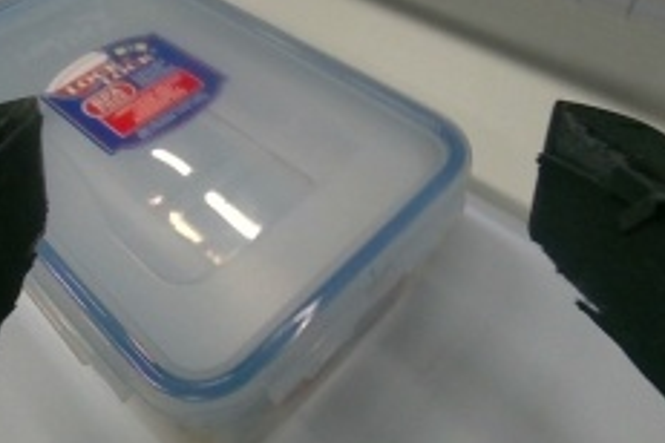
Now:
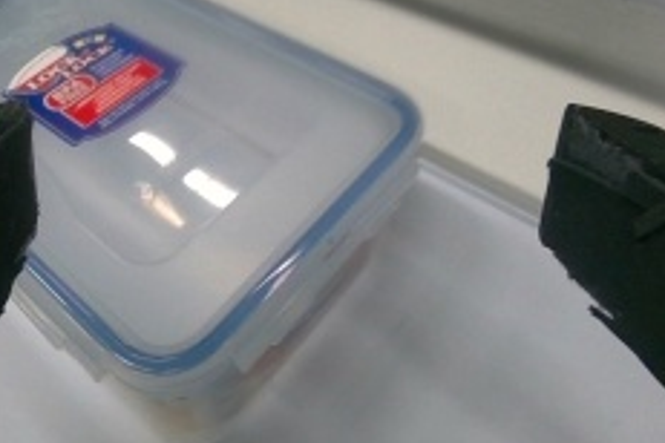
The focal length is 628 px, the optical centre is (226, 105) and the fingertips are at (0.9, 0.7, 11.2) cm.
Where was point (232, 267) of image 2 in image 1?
[268, 292]
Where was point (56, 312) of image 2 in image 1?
[84, 325]
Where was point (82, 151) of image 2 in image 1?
[118, 160]
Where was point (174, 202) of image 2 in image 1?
[210, 220]
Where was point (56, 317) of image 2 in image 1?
[84, 331]
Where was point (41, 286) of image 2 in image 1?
[70, 297]
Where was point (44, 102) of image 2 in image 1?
[82, 107]
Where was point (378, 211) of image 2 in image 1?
[421, 244]
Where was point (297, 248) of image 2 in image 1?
[338, 278]
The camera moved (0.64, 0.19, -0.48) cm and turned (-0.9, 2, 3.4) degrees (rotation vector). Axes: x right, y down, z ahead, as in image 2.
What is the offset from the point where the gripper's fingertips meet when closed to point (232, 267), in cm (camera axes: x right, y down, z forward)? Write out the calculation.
Match in image 1: (268, 292)
Lens distortion: small
With the camera's turn undone = (268, 292) rotated by (0.9, -2, -3.4) degrees = (257, 279)
Parallax in x = 257 - 232 = 25 px
Pixels from centre = 257 - 226 = 31 px
Depth = (focal length * move right - pixels from centre * move ahead) / parallax = (628 * 0.64 - 31 * (-0.48)) / 25 = (401.92 - (-14.88)) / 25 = 416.8 / 25 = 16.7 cm
Right of the camera = (x - centre x) * depth / focal length = (232 - 226) * 16.7 / 628 = 0.2 cm
Down from the camera = (y - centre y) * depth / focal length = (267 - 105) * 16.7 / 628 = 4.3 cm
From the fingertips = (right, down, depth) - fingertips = (0.2, 4.3, 16.7) - (0.9, 0.7, 11.2) = (-0.7, 3.6, 5.5) cm
Between the fingers? no
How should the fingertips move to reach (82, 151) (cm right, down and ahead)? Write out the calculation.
Match in image 1: (118, 160)
Lens distortion: small
With the camera's turn undone = (118, 160) rotated by (0.9, -2, -3.4) degrees = (99, 157)
Parallax in x = 99 - 82 = 17 px
Pixels from centre = 99 - 226 = -127 px
Depth = (focal length * move right - pixels from centre * move ahead) / parallax = (628 * 0.64 - (-127) * (-0.48)) / 17 = (401.92 - 60.96) / 17 = 340.96 / 17 = 20.1 cm
Right of the camera = (x - centre x) * depth / focal length = (82 - 226) * 20.1 / 628 = -4.6 cm
Down from the camera = (y - centre y) * depth / focal length = (151 - 105) * 20.1 / 628 = 1.5 cm
From the fingertips = (right, down, depth) - fingertips = (-4.6, 1.5, 20.1) - (0.9, 0.7, 11.2) = (-5.5, 0.8, 8.9) cm
Between the fingers? no
